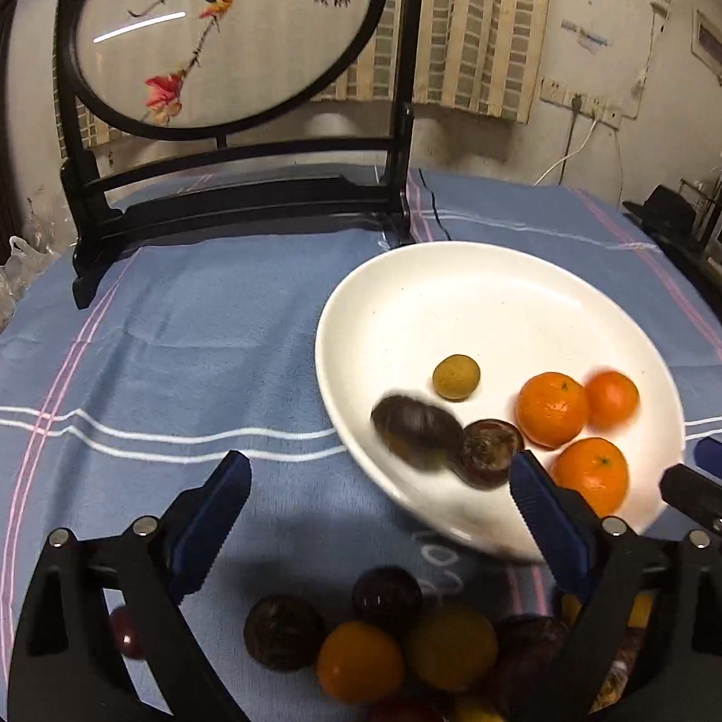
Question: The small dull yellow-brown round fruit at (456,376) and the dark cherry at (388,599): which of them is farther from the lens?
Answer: The small dull yellow-brown round fruit

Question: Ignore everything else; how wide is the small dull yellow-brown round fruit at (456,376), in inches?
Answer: Around 1.1 inches

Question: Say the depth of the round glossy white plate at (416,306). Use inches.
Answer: Around 9.9 inches

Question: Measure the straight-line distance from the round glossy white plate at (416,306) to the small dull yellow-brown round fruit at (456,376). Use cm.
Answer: Around 8.2 centimeters

